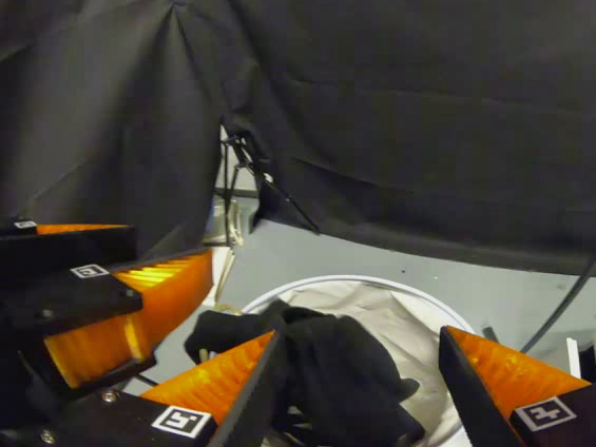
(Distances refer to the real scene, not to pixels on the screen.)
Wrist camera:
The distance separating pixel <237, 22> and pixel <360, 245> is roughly 97 cm.
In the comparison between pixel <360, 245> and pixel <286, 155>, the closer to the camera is pixel <286, 155>.
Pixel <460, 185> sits 87 cm from the camera.
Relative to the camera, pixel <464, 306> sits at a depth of 107 cm.
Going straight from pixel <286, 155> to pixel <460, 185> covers 54 cm.
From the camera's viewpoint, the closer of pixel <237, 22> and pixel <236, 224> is pixel <237, 22>.
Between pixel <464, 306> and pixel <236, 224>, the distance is 92 cm.
